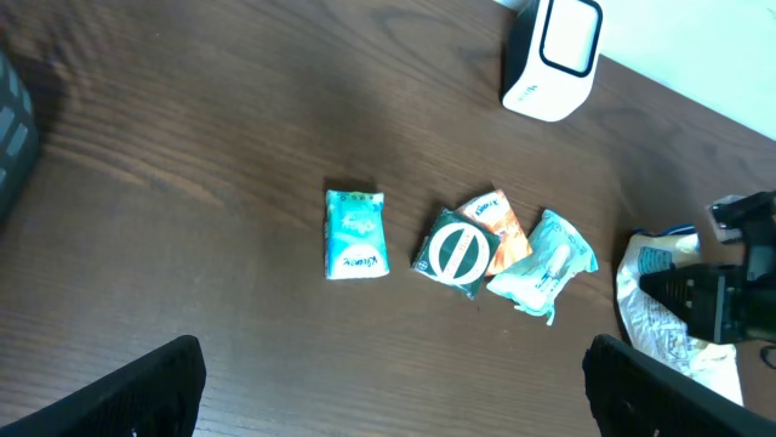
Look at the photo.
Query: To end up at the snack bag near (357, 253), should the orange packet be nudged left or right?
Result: left
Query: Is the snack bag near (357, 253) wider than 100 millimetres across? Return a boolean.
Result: False
